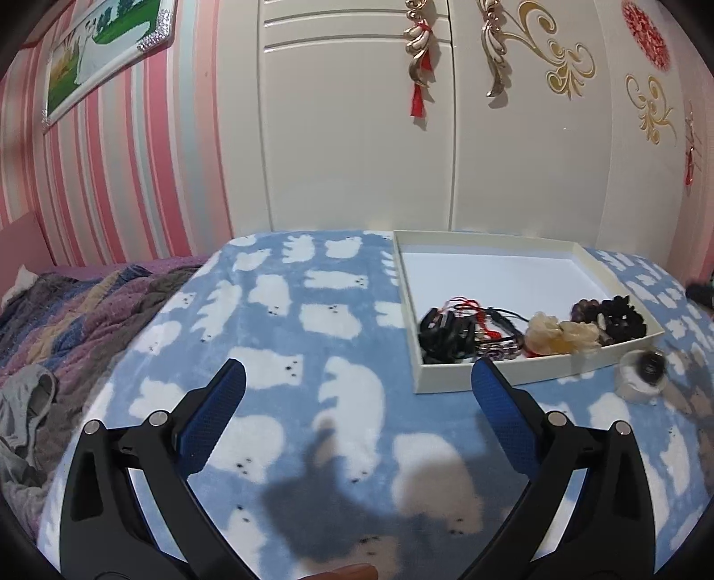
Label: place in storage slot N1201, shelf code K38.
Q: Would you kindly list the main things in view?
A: Tray, hair accessories, patterned blue cloth, rumpled bedding, framed picture, cabinet doors, striped wall, gripper fingers
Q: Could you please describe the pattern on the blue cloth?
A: White bear-like animal shapes
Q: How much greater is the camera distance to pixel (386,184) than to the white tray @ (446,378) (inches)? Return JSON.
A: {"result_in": 9.9}
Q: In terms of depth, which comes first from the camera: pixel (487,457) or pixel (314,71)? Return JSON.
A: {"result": "pixel (487,457)"}
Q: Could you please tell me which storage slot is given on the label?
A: The storage slot given is N1201.
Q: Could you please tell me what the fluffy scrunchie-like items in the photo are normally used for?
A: They are normally used for tying back hair.
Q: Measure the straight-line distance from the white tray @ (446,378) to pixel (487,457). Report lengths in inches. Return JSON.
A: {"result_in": 2.6}
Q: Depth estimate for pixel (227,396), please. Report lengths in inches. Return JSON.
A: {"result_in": 3.4}
